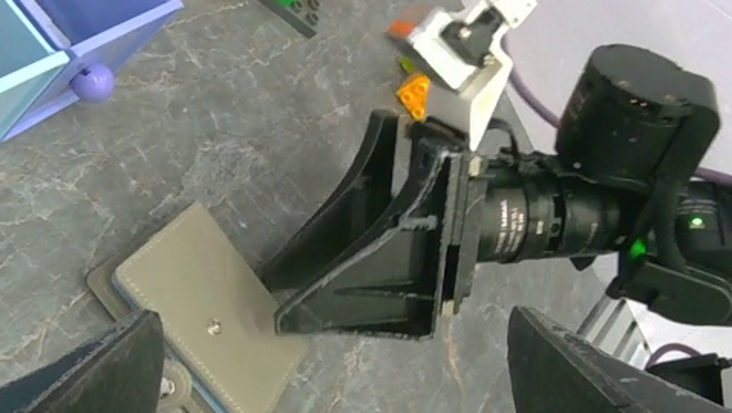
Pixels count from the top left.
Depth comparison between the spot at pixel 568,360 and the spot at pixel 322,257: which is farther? spot at pixel 322,257
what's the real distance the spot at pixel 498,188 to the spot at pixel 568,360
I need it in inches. 9.1
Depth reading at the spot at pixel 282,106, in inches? 17.9
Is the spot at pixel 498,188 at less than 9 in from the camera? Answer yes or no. no
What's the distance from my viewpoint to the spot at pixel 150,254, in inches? 12.1
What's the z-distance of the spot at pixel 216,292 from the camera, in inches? 13.0
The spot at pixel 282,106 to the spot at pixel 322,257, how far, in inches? 5.2
